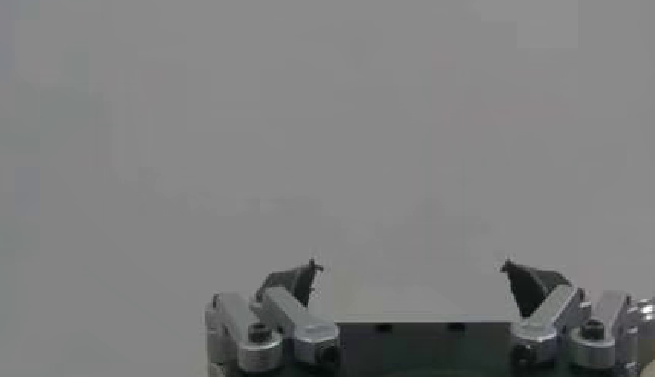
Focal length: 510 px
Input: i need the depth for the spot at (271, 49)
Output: roughly 21.5 inches
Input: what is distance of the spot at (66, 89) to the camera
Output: roughly 22.1 inches
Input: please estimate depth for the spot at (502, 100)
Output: roughly 21.3 inches
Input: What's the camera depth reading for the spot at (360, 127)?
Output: roughly 21.7 inches
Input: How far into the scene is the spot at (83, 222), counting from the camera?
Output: roughly 22.6 inches
